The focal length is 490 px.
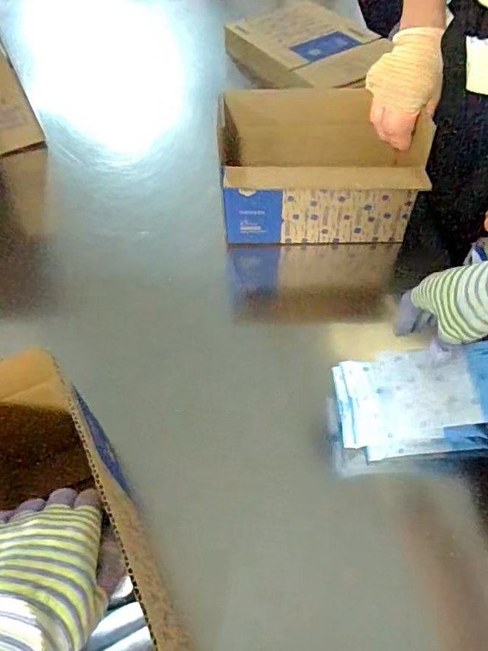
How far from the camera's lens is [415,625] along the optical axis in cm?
62.7

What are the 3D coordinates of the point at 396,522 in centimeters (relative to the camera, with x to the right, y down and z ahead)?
(21.0, 27.2, 67.1)

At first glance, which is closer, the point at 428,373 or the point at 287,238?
the point at 428,373

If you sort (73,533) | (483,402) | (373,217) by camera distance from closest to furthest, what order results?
(73,533), (483,402), (373,217)

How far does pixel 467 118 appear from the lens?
58.1cm

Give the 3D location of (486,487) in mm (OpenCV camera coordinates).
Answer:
(263, 176, 527)

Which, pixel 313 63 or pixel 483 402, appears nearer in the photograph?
pixel 483 402

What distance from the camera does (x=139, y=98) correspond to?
1324 millimetres

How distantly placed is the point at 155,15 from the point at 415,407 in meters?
1.59

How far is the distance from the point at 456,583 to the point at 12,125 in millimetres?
941

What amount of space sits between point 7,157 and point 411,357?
73.8 centimetres

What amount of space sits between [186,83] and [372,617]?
137.9cm

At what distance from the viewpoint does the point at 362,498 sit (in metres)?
0.69

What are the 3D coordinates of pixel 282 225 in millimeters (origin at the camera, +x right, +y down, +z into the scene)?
(52, -133, 649)

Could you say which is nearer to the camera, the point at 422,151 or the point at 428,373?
the point at 428,373

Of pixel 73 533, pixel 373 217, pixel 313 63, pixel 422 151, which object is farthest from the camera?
pixel 313 63

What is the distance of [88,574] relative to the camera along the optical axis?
0.28 m

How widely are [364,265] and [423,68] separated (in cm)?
25.1

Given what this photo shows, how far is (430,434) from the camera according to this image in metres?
0.45

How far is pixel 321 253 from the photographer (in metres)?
0.68

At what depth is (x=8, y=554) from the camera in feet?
0.89

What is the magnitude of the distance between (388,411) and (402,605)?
0.35 meters

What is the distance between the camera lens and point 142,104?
1313mm
